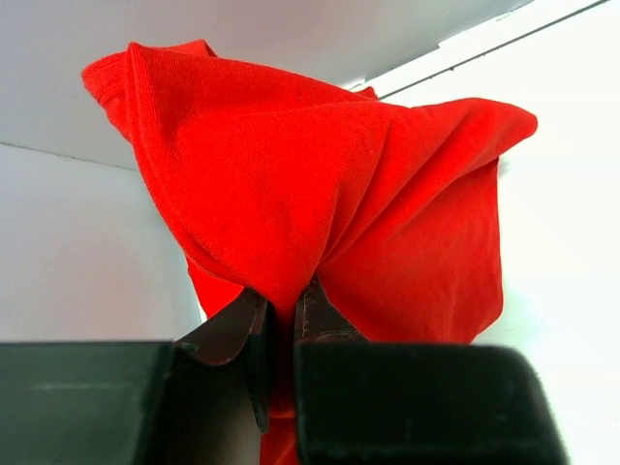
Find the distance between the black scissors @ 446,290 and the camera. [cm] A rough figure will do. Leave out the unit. not found
Where in the image can you see the cloth? 319,183
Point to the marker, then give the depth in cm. not found
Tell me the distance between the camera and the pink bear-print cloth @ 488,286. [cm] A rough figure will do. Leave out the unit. no pink bear-print cloth in this image
